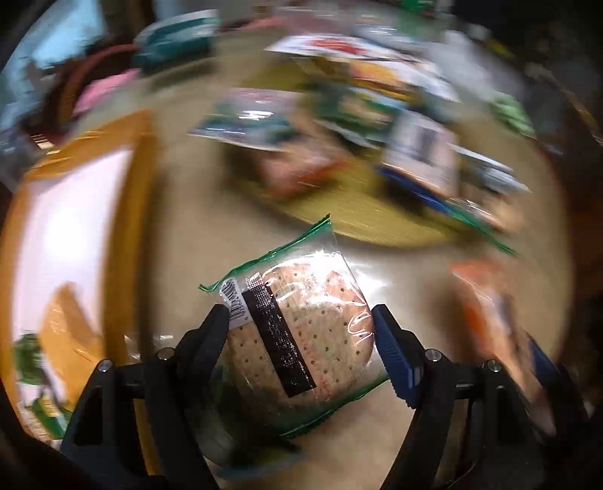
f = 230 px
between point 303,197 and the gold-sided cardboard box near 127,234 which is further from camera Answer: Point 303,197 is more distant.
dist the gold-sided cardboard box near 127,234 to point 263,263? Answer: Around 9.2 cm, point to point.
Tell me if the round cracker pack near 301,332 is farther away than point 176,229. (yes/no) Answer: No
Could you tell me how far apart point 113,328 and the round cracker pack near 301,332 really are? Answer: About 10.1 cm apart.
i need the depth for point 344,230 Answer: It's 16.2 cm away.
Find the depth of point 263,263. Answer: Maybe 11.7 cm.
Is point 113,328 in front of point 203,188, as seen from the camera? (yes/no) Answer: Yes
